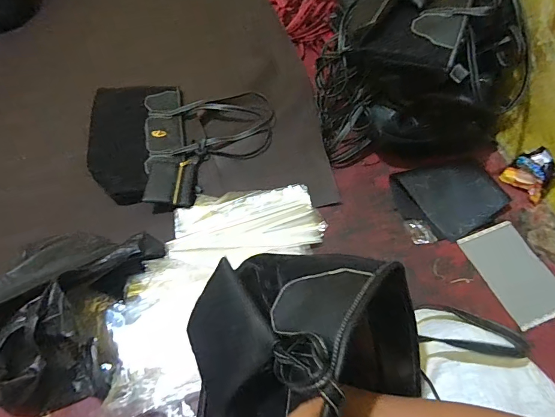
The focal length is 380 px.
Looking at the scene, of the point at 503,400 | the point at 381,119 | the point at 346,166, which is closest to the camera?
the point at 503,400

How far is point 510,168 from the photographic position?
0.895 m

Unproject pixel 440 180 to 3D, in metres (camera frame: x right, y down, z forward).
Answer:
(0.376, -0.064, 0.860)

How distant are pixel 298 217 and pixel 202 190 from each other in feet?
0.824

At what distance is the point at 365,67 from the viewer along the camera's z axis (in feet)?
2.649

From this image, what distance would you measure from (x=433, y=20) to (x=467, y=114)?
204 millimetres

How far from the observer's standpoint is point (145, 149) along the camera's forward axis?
990 millimetres

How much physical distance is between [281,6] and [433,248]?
979 mm

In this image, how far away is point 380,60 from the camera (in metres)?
0.777

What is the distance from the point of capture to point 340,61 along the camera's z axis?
0.856 m

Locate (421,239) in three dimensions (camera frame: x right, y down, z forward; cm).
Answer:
(31.5, 6.8, 81.9)

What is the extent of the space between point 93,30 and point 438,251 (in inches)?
59.75

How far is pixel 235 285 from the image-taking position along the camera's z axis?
38.1 centimetres

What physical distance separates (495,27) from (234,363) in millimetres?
800

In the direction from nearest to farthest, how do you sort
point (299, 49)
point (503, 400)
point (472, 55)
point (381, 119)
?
point (503, 400), point (472, 55), point (381, 119), point (299, 49)

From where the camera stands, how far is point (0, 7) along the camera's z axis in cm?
144.3

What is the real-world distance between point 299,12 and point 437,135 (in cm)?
77.9

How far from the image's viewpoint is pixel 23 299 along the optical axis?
0.670 meters

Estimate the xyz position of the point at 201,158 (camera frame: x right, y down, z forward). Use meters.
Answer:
(-0.194, -0.130, 0.974)

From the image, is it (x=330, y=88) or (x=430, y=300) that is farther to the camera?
(x=330, y=88)

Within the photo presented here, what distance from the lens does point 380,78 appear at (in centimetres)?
80.5

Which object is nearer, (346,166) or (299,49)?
(346,166)

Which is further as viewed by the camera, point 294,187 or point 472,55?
point 294,187
